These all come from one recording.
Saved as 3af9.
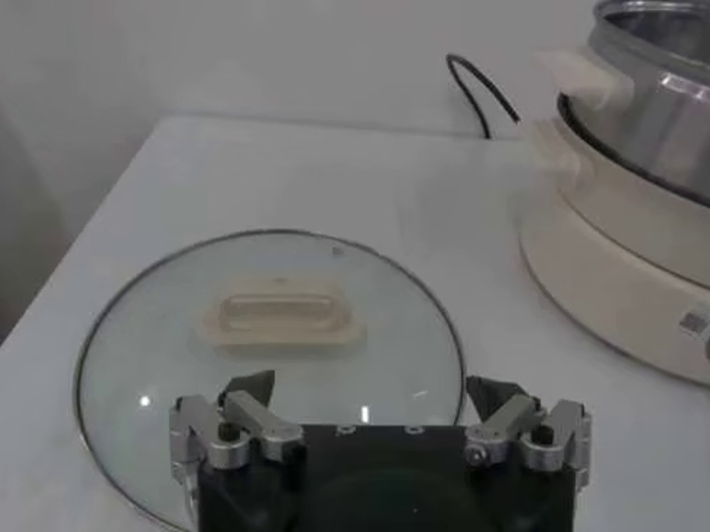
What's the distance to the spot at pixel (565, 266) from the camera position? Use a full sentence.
The spot at pixel (565, 266) lies at roughly 41.1 cm from the camera.
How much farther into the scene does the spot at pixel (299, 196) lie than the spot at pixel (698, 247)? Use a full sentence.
With the spot at pixel (698, 247) set to zero depth, the spot at pixel (299, 196) sits at 20.8 cm.
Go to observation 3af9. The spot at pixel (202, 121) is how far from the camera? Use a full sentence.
Along the camera's viewing axis, the spot at pixel (202, 121) is 63.6 cm out.
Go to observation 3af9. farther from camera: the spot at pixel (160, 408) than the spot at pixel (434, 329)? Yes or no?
no
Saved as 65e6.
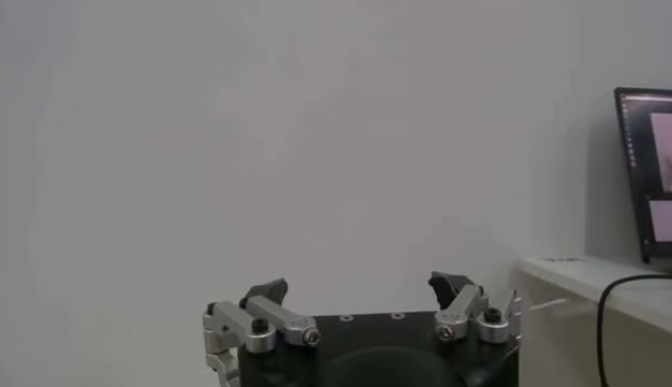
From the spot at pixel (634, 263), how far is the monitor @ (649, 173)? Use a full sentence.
The distance separating the spot at pixel (634, 263) and the monitor @ (649, 173) is roughly 12.0 cm.
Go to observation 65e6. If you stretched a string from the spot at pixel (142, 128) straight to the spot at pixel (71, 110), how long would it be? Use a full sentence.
The Euclidean distance from the spot at pixel (142, 128) to the spot at pixel (71, 110) measures 9.2 cm.
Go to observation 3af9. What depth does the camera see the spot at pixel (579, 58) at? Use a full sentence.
The z-distance from the camera to the spot at pixel (579, 58) is 35.3 cm.
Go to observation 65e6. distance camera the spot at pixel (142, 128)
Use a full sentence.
From where the picture was taken, the spot at pixel (142, 128) is about 46.3 cm away.
